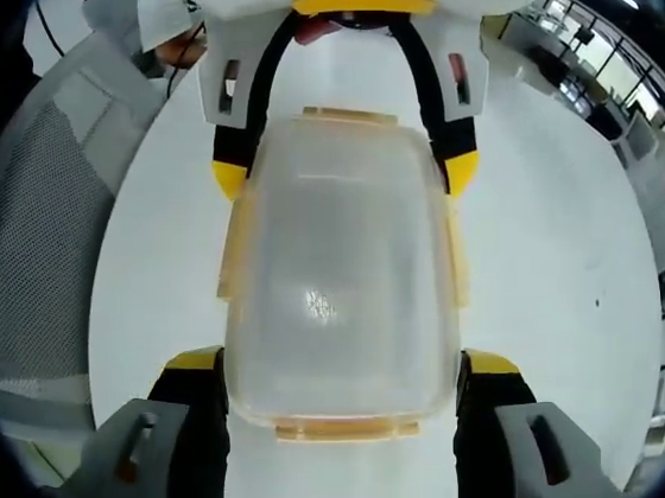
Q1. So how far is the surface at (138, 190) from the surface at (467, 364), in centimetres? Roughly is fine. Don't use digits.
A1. thirty centimetres

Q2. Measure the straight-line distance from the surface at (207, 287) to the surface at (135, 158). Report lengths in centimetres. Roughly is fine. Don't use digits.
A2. nineteen centimetres

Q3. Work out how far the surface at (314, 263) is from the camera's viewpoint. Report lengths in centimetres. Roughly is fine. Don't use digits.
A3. twelve centimetres

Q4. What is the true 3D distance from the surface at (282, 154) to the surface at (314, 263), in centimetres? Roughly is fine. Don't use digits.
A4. six centimetres

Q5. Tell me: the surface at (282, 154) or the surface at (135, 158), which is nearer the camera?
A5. the surface at (282, 154)

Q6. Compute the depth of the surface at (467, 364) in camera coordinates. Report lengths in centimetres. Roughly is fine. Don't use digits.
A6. nine centimetres

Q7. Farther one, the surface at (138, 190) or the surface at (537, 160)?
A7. the surface at (537, 160)

